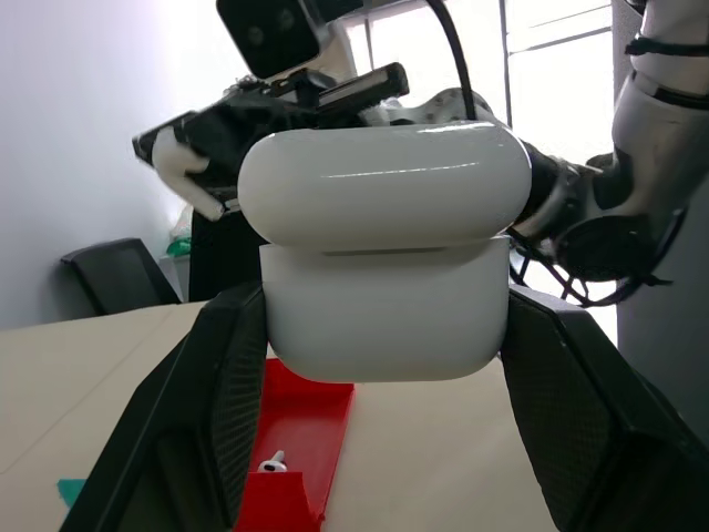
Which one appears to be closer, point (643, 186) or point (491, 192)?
point (491, 192)

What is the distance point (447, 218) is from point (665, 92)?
256mm

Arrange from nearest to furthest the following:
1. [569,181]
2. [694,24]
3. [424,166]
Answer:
[424,166] < [694,24] < [569,181]

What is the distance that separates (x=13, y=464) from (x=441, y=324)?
432 millimetres

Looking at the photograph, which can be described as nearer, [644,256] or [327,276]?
[327,276]

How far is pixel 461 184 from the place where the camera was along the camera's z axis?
0.072 metres

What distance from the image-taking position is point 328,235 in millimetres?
77

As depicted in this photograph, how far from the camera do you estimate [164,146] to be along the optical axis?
14.4cm

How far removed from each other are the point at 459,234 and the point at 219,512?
0.059 m

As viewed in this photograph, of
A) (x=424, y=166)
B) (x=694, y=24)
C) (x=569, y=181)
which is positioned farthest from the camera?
(x=569, y=181)

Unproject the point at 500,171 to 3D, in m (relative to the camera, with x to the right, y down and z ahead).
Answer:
(0.025, -0.016, 0.073)

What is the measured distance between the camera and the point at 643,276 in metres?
0.315

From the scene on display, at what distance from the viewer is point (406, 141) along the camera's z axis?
0.075 m

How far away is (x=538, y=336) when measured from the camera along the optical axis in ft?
0.251

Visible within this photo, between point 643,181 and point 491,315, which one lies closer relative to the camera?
point 491,315

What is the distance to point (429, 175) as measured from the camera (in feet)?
0.238

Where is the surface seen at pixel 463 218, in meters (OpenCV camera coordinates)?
(0.019, -0.008, 0.074)

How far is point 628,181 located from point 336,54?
8.45 inches

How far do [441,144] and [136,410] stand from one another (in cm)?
6.3

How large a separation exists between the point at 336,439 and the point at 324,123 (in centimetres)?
23.4

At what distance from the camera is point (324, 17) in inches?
7.31

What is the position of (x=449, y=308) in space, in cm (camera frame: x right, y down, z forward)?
(1.8, 0.8, 8.3)

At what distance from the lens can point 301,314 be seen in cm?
8.7
